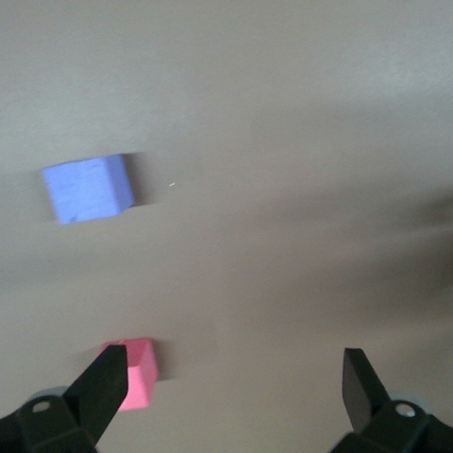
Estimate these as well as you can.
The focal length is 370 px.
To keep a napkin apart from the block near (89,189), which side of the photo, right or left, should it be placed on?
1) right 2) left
1
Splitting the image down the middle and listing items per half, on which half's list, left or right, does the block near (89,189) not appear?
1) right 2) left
1
